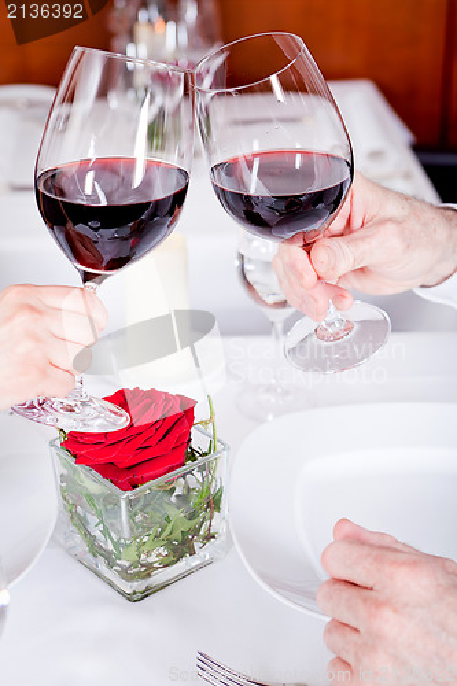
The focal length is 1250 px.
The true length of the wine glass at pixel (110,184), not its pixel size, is 21.0 centimeters.
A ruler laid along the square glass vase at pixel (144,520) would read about 9.9 centimeters.
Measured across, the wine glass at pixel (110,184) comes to 8.4 centimeters.
